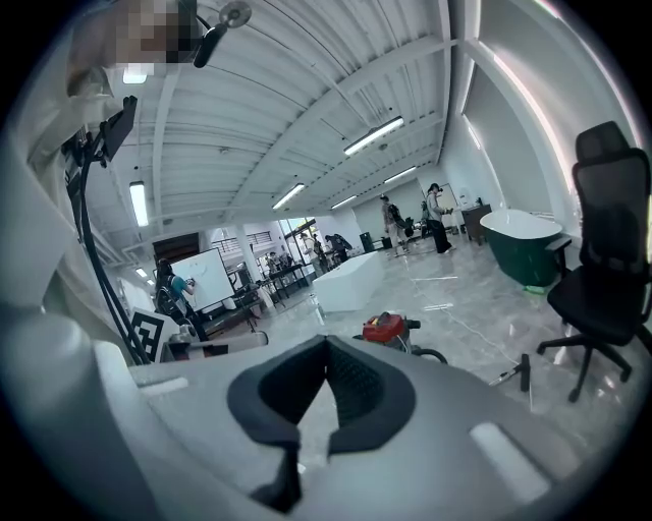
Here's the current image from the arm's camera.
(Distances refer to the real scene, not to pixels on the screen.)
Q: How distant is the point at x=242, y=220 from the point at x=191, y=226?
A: 1.46 m.
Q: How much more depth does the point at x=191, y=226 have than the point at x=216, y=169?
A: 0.95 m.
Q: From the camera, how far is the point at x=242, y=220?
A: 4.12 m.
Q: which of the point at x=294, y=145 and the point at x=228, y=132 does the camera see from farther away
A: The point at x=294, y=145.
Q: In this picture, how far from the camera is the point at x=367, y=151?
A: 3.10 m.
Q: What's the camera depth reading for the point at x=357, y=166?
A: 3.97 m.
